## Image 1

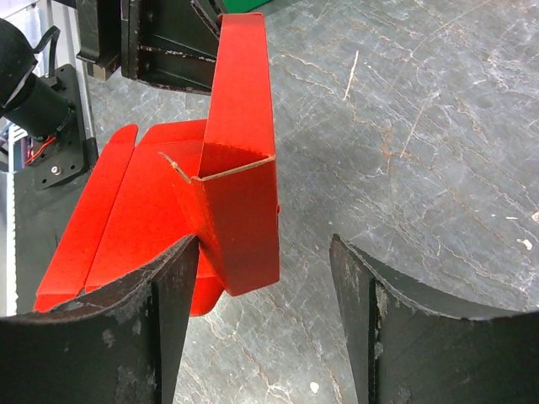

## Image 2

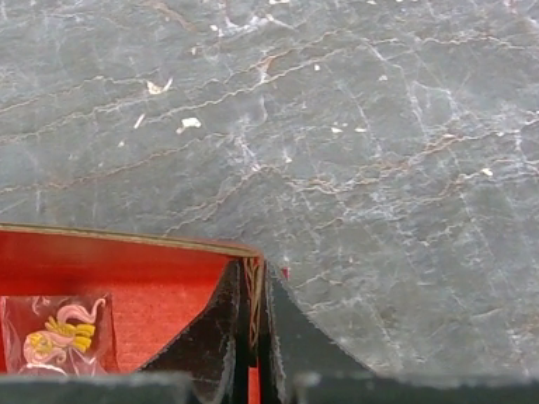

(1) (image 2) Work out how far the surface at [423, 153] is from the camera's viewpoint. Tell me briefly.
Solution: Estimated at 0.238 m.
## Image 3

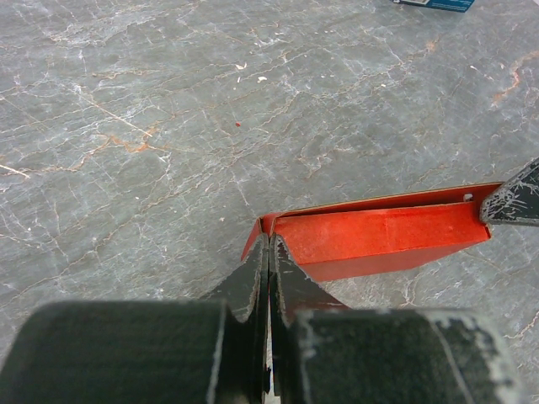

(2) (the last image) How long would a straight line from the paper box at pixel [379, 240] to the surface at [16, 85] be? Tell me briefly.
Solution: Roughly 0.302 m in a straight line.
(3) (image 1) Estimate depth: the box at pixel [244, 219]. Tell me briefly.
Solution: The box at pixel [244, 219] sits about 0.120 m away.
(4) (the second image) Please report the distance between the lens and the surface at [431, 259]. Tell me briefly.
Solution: That's 0.222 m.
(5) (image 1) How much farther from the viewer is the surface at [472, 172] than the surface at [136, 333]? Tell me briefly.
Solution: About 0.212 m further away.
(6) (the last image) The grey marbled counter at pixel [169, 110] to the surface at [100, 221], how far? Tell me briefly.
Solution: My estimate is 0.111 m.
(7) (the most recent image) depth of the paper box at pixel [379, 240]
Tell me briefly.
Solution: 0.167 m from the camera.
